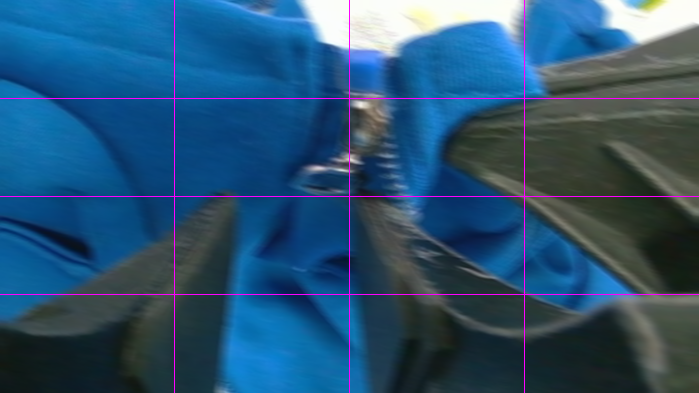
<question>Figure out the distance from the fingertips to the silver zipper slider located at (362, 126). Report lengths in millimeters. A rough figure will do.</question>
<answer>34 millimeters</answer>
